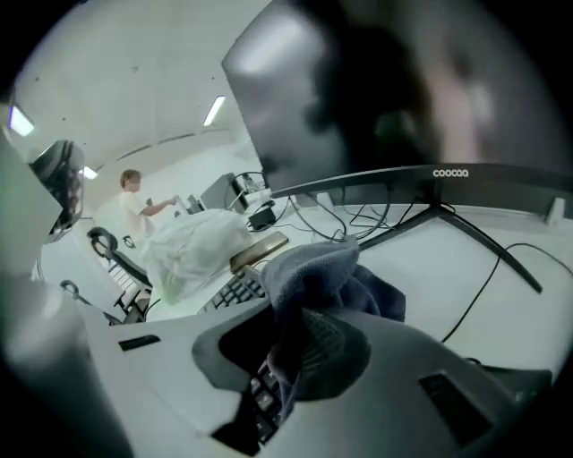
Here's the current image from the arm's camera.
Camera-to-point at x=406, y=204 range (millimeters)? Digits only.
218
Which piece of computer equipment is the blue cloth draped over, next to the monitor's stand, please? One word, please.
Keyboard
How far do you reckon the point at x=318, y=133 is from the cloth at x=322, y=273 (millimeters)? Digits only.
177
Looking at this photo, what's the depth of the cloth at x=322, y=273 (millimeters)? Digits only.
95
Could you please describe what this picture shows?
A gripper holds a dark blue cloth over a white desk with a monitor, a keyboard and cables, while a person in a light top is in the background.
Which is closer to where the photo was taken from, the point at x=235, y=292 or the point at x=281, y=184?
point at x=235, y=292
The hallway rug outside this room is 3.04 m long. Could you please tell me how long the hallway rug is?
The hallway rug is 3.04 m long.
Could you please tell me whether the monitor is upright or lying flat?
Upright
